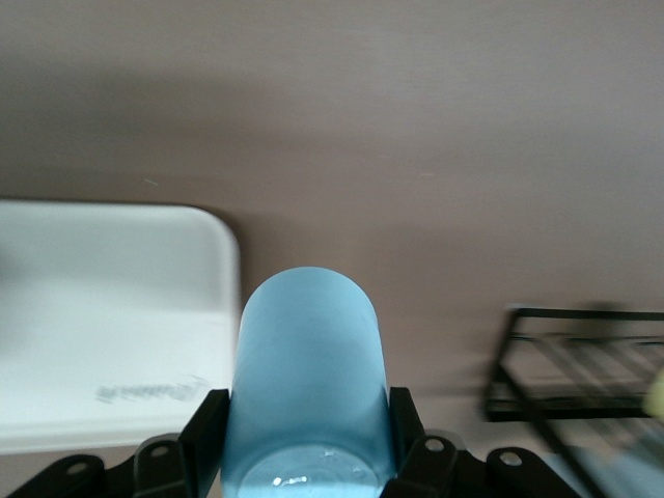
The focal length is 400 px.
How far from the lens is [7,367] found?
0.321 meters

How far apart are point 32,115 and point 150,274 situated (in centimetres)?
12.8

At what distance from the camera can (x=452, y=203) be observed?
32.2 centimetres

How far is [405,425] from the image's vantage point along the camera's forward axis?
0.415 ft

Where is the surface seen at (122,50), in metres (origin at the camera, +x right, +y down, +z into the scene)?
(-0.132, -0.127, 0.248)

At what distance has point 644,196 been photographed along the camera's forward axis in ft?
1.135

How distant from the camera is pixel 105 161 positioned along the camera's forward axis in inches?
10.72

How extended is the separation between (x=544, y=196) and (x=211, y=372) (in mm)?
321

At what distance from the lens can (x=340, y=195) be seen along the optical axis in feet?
1.005

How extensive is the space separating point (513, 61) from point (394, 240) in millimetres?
155

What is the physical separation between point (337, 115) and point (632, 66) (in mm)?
225

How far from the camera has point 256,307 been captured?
0.181m

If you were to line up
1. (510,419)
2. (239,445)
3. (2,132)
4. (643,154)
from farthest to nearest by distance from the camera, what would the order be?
(510,419), (643,154), (2,132), (239,445)

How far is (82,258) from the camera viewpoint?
295 mm

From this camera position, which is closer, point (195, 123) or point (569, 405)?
point (195, 123)

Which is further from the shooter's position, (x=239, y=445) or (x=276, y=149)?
(x=276, y=149)

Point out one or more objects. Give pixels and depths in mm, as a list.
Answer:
- rack (581, 362): 415 mm

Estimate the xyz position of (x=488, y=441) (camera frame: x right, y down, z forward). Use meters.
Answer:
(0.170, 0.209, 0.444)
